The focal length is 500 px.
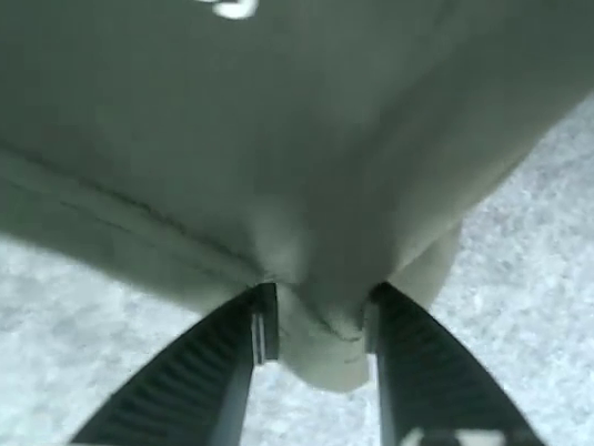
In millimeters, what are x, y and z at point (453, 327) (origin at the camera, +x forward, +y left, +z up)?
(165, -52, -35)

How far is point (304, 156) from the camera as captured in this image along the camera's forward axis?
122 millimetres

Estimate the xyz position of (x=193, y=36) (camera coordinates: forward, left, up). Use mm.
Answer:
(107, 22, 40)

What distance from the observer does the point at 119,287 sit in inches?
5.35

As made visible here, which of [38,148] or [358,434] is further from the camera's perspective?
[358,434]

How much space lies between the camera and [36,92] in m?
0.108

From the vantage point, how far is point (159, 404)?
0.091 meters

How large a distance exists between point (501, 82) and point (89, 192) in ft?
0.334

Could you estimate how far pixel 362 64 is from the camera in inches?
4.46

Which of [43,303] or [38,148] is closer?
[38,148]

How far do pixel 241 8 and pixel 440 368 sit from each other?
84 millimetres

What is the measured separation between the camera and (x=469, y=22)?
0.370ft

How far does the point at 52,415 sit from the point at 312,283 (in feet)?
0.297

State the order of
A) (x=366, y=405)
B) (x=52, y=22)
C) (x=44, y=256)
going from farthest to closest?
1. (x=366, y=405)
2. (x=44, y=256)
3. (x=52, y=22)

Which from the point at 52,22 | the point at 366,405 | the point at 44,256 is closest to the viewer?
the point at 52,22

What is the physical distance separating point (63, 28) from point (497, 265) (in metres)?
0.134

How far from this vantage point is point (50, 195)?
0.117 metres

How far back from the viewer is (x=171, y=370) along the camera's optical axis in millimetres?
100

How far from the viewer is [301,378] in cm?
16.3

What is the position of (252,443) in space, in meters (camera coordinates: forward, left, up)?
(0.174, 0.015, -0.075)

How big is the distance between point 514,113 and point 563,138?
26 millimetres

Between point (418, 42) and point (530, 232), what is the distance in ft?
0.243

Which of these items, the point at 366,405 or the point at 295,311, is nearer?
the point at 295,311
